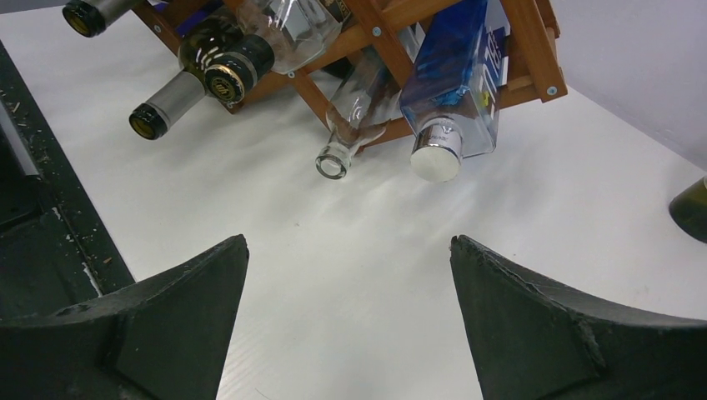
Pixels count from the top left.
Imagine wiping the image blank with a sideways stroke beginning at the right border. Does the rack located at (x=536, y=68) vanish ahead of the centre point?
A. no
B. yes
B. yes
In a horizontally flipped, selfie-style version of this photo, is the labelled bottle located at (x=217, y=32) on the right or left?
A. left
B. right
B. right
